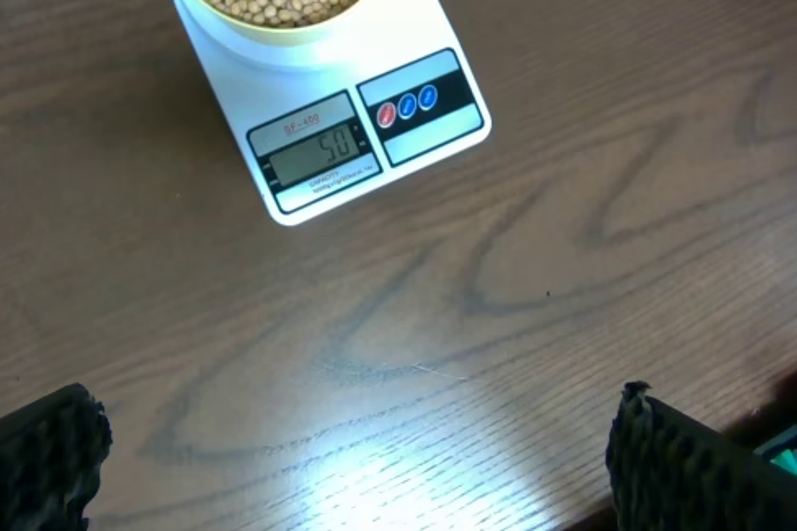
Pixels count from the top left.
Prompt: Give the depth of the display relative to the camera.
Response: Close to 32.2 centimeters.

Prompt: You're trying to reach the display. Move left or right?
Response: Should be left.

Prompt: Looking down the gripper's axis, how far ahead of the tips is the scale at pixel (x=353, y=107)?
Response: 25.5 centimeters along the approach axis.

Prompt: sideways + vertical offset from gripper axis to the scale
Response: Shift it 0.6 centimeters left and 0.1 centimeters up.

